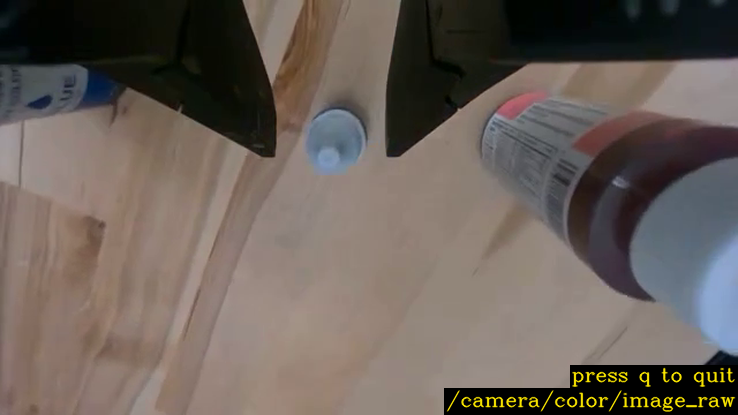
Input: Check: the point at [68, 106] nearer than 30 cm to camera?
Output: Yes
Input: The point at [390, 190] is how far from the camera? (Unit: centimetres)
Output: 14.5
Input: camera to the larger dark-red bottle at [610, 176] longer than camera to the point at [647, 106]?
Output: No
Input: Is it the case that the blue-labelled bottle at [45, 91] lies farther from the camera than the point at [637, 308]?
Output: No
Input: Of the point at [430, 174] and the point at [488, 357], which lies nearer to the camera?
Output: point at [430, 174]
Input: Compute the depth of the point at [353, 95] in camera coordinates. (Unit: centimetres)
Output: 13.2
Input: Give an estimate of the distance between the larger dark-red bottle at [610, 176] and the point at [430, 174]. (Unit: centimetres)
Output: 7.9
